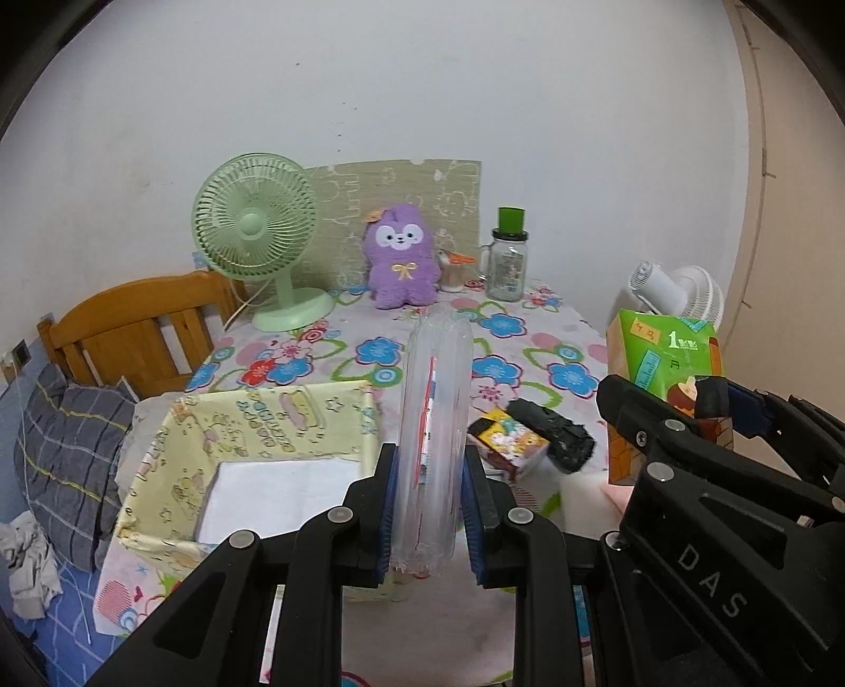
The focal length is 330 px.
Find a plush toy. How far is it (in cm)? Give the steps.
Pixel: (397, 247)
Edge pixels: (368, 263), (432, 250)
Apparent span = sqrt((432 - 368)^2 + (263 - 250)^2) = 65 px
Real span ≈ 12.6 cm
Depth = focal length * real span / apparent span = 330 * 12.6 / 65 = 64.0 cm
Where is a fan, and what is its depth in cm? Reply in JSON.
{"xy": [256, 206], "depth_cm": 39.3}
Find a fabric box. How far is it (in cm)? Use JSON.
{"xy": [285, 423], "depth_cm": 27.2}
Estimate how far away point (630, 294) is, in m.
0.83
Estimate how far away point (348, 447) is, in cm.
29.5
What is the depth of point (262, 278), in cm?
48.7
